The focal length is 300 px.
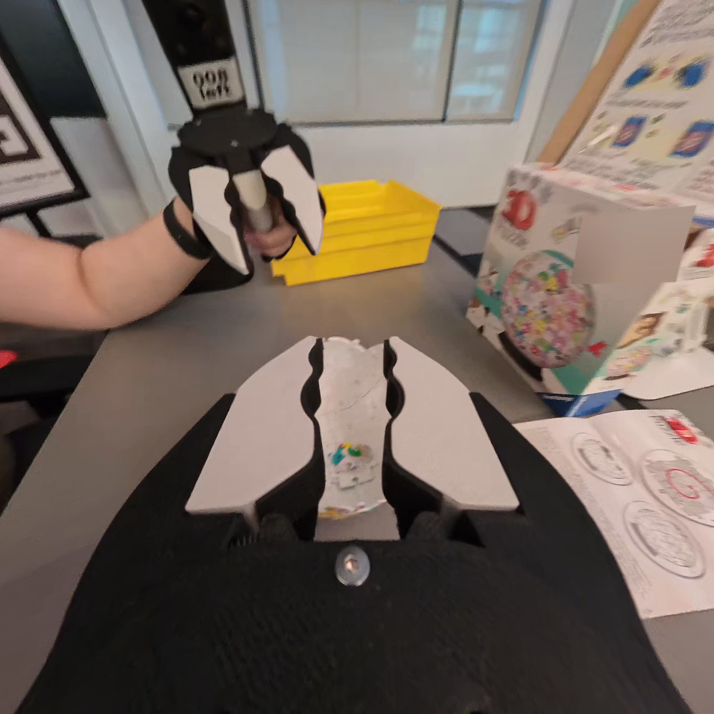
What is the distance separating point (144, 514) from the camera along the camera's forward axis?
0.062m

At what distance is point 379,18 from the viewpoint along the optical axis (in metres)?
2.155

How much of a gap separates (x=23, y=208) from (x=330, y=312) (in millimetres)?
787

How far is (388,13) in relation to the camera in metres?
2.150

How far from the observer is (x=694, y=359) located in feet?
1.207

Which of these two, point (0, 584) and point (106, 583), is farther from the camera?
point (0, 584)

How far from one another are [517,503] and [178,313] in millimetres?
500

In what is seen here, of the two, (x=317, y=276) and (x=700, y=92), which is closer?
(x=700, y=92)

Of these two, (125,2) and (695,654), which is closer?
(695,654)

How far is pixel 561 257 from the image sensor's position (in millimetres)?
273

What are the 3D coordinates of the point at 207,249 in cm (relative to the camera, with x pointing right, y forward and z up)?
(-16.9, 33.8, 12.2)

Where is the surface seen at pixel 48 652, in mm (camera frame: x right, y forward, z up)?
(-187, 181, -179)

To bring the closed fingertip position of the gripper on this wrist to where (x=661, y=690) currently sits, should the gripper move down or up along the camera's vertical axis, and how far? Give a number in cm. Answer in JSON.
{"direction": "down", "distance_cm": 5.3}

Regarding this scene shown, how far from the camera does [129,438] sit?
0.953ft

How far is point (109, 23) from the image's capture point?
5.995ft

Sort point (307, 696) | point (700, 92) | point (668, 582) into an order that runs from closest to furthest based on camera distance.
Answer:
point (307, 696) < point (668, 582) < point (700, 92)

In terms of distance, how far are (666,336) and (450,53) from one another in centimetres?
322.8

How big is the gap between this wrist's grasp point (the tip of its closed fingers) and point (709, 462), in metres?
0.357

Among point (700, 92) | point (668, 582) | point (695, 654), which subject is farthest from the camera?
point (700, 92)

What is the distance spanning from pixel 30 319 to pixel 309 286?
0.349m

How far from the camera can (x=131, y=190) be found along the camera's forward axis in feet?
7.201

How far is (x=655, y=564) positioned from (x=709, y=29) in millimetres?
449

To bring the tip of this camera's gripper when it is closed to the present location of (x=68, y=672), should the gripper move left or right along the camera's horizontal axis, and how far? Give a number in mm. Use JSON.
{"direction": "left", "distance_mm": 40}

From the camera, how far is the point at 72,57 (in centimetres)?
94.6

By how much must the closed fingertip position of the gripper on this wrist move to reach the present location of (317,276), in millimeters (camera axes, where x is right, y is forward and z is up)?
(-67, 367, 130)

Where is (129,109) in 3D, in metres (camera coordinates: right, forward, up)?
(-1.570, 2.065, 1.703)

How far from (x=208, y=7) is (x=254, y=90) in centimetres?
280.6
